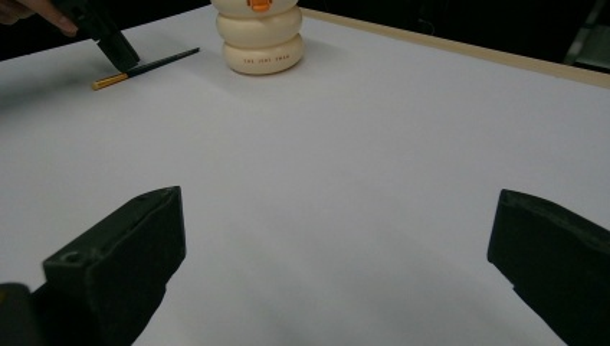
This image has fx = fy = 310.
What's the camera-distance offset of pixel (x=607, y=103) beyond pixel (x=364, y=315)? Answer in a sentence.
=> It's 12.4 centimeters deeper.
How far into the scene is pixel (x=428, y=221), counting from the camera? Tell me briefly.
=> Around 20.4 centimeters.
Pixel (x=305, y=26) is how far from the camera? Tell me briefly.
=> 49.6 centimeters or so.
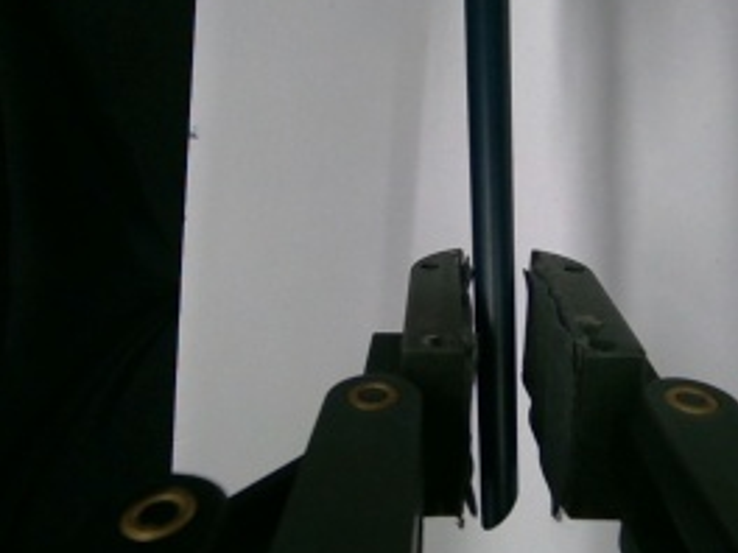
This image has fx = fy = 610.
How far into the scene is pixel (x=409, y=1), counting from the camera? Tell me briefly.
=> Around 17.8 centimeters.
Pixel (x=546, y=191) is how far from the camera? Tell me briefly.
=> 16.4 centimeters or so.
